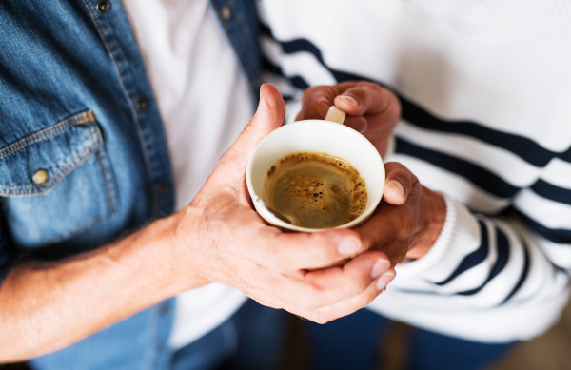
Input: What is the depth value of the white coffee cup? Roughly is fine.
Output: 13 inches
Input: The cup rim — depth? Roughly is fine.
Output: 11 inches
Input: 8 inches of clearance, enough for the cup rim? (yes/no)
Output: Yes
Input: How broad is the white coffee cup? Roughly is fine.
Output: 4 inches
